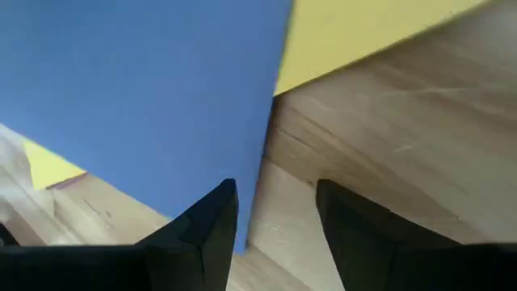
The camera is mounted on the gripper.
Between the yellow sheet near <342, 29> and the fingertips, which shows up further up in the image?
the yellow sheet near <342, 29>
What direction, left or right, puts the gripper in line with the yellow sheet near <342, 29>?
right
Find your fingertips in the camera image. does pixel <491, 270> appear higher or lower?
lower
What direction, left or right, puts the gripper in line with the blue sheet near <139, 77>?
left
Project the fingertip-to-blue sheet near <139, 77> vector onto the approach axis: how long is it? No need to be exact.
40 millimeters
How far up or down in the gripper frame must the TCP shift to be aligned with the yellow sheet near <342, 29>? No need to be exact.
61 millimeters up
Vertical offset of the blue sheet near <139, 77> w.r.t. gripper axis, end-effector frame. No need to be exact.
42 millimeters up
